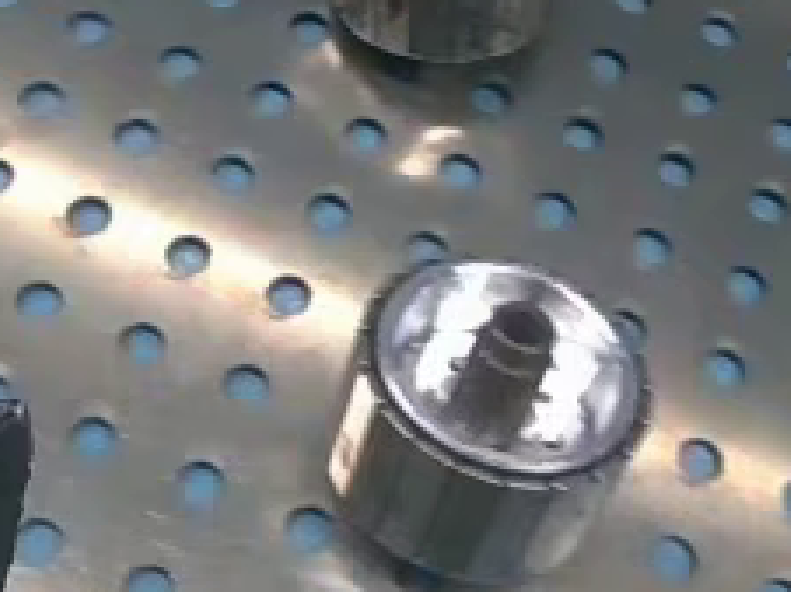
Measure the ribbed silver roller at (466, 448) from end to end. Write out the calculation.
True span ≈ 4.1 cm
Opposite edges: (409, 563), (552, 278)
Span in the image = √((552 - 409)² + (563 - 278)²) = 319 px
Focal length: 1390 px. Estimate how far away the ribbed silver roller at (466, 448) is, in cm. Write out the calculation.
Distance = focal length × true span / span in the image = 1390 × 4.1 / 319 = 17.9 cm
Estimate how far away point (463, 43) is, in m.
0.22
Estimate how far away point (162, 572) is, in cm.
18.0
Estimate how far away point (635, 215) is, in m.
0.22
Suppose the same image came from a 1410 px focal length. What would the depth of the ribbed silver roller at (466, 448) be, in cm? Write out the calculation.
Distance = focal length × true span / span in the image = 1410 × 4.1 / 319 = 18.1 cm
